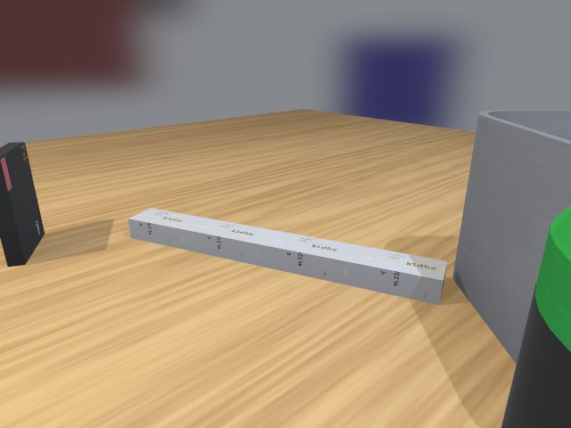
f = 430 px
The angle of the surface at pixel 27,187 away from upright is 0 deg.
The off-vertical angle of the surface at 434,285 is 0 deg.
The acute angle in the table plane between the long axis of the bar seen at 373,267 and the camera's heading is 66 deg.
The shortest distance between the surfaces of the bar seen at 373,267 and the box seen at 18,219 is 6.3 centimetres.
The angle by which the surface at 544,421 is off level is 90 deg.
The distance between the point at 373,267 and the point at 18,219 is 22.4 centimetres.
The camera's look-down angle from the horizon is 21 deg.
